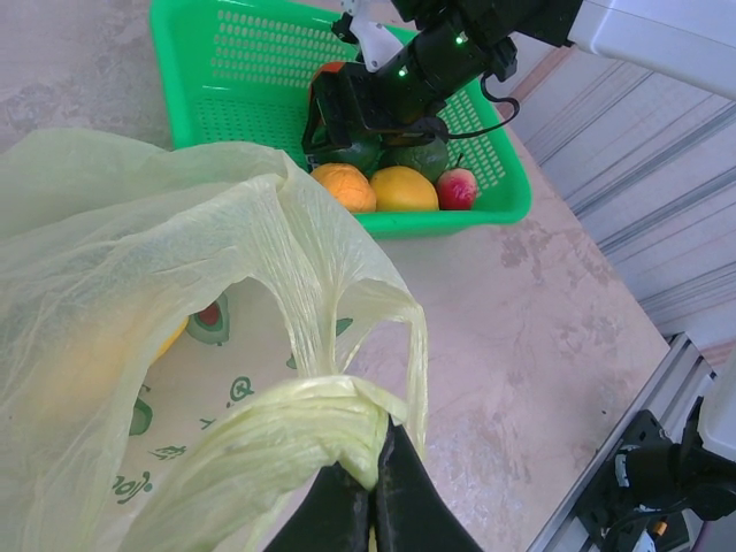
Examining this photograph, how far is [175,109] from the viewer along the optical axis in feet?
1.100

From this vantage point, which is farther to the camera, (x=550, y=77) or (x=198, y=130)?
(x=550, y=77)

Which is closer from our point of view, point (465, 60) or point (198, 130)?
point (465, 60)

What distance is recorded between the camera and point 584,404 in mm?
534

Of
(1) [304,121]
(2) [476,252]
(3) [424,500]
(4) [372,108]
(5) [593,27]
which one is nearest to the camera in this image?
(3) [424,500]

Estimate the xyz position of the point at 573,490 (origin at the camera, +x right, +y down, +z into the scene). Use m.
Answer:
(0.223, 0.230, 0.471)

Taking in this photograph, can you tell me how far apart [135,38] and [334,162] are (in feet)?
0.844

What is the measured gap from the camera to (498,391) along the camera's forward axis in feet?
1.583

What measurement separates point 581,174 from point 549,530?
1.796 ft

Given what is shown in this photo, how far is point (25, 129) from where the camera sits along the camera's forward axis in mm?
373

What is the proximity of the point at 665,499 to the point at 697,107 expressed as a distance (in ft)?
1.647

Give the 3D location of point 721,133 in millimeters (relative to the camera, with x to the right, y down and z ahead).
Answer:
(480, -186, 594)

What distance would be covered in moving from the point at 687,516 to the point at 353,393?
64.8 centimetres

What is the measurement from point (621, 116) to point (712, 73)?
0.466 meters

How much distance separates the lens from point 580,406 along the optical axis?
530 mm

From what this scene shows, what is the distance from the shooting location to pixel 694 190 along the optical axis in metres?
0.637

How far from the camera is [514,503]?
43.2 centimetres

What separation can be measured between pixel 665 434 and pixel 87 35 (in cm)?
80.3

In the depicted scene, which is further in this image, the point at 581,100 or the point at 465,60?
the point at 581,100

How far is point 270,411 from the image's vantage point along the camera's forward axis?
0.092 meters

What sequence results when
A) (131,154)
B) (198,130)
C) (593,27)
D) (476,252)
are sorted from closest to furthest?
(593,27)
(131,154)
(198,130)
(476,252)

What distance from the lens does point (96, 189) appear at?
1.093 ft

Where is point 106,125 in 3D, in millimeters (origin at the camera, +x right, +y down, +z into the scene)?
(-236, -135, 408)
